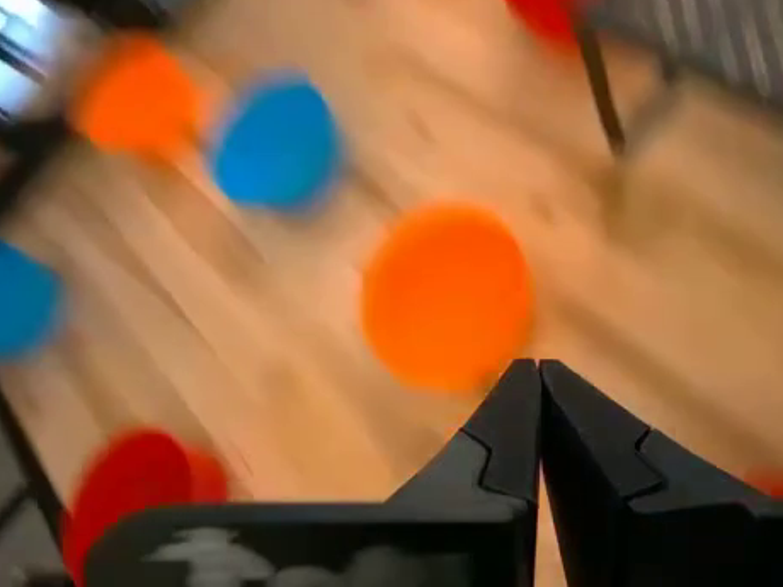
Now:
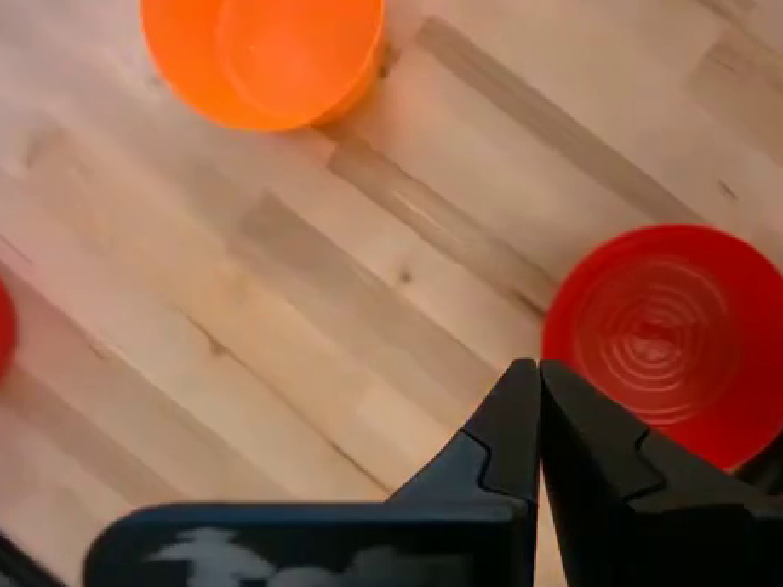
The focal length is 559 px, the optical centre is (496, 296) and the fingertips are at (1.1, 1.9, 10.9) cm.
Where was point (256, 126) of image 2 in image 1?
[429, 381]
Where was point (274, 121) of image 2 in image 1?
[442, 379]
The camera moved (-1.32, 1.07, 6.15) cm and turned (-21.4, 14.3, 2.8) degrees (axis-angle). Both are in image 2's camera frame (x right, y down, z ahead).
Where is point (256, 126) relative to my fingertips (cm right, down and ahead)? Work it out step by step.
Match in image 1: (429, 381)
Lens distortion: small
Corrected for the turn = (429, 381) rotated by (21.4, -14.3, -2.8) degrees = (276, 174)
Parallax in y = 174 - 126 = 48 px
Pixels from centre = 174 - 296 = -122 px
Depth = (focal length * move down - pixels from centre * move ahead) / parallax = (559 * 1.07 - (-122) * 6.15) / 48 = (598.13 - (-750.3)) / 48 = 1348.43 / 48 = 28.1 cm
Right of the camera = (x - centre x) * depth / focal length = (256 - 496) * 28.1 / 559 = -12.1 cm
Down from the camera = (y - centre y) * depth / focal length = (126 - 296) * 28.1 / 559 = -8.5 cm
Offset = (right, down, depth) - fingertips = (-12.1, -8.5, 28.1) - (1.1, 1.9, 10.9) = (-13.2, -10.4, 17.2) cm
Between the fingers? no
